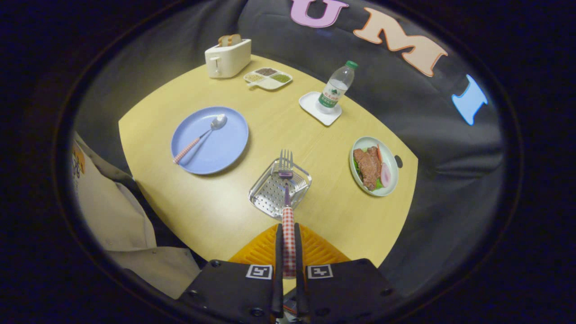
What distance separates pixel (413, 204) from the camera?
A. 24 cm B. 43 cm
B.
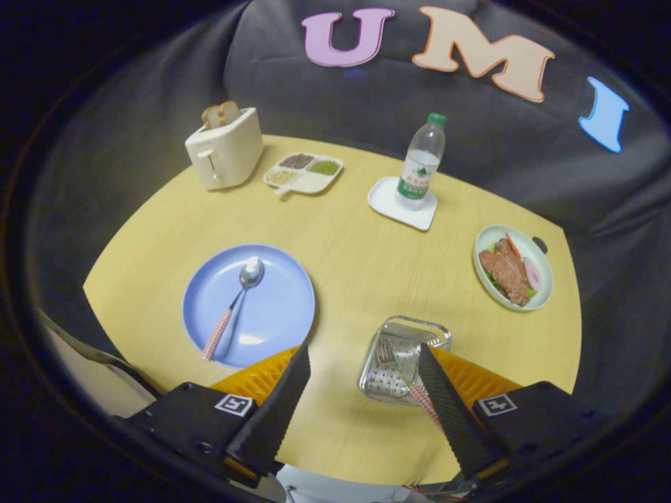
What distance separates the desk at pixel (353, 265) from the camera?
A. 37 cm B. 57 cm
A.
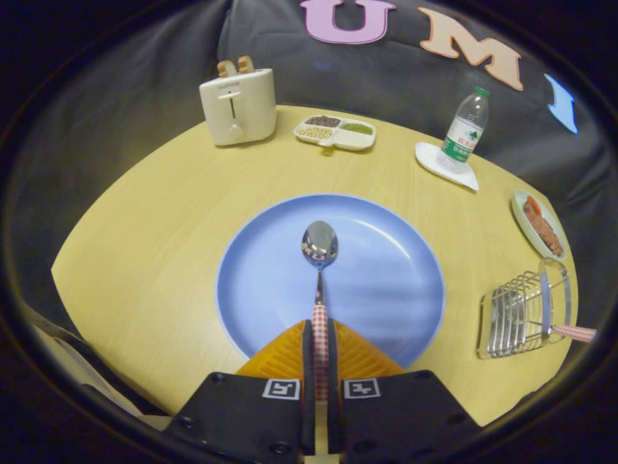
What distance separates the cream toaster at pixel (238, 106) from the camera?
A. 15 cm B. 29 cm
B.
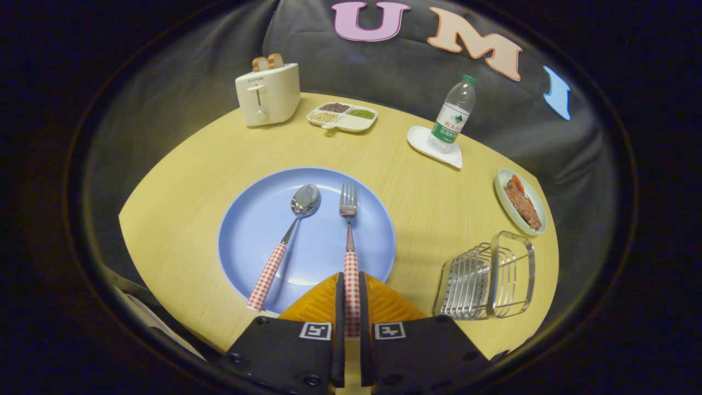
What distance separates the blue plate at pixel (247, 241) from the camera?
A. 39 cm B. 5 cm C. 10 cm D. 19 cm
D.
